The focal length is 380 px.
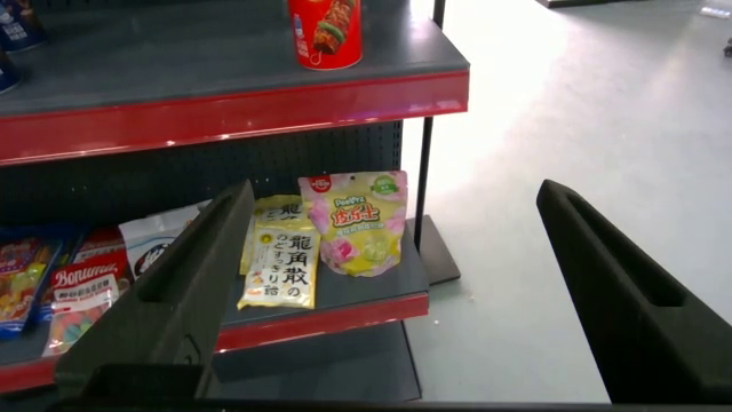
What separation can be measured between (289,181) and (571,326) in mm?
1056

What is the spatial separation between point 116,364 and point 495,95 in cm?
245.4

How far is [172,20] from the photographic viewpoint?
0.49 metres

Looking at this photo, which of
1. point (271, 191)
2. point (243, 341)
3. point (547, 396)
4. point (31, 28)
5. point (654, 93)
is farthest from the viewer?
point (654, 93)

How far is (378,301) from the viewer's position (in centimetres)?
67.6

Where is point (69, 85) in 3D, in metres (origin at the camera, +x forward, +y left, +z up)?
(0.356, 0.280, 0.114)

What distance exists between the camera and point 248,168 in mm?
777

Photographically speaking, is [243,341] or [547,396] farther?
[547,396]

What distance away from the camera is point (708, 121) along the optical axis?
2.09 meters

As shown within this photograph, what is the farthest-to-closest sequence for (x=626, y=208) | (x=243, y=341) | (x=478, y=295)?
(x=626, y=208) > (x=478, y=295) > (x=243, y=341)

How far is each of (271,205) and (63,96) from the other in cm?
47.7

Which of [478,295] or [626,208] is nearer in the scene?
[478,295]

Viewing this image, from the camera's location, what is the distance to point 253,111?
349 mm

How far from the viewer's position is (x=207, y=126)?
0.35 metres

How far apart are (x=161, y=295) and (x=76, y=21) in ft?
1.97

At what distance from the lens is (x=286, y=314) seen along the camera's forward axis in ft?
2.12

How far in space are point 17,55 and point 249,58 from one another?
264mm

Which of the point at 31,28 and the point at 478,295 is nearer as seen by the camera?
the point at 31,28

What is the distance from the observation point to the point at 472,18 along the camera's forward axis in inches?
121.93

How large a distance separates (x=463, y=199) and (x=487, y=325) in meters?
0.59

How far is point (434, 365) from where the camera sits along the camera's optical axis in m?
1.15

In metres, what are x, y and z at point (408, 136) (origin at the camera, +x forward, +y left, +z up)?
(1.951, -0.237, 0.352)

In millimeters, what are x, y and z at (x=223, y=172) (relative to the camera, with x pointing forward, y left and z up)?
(771, 287, 66)
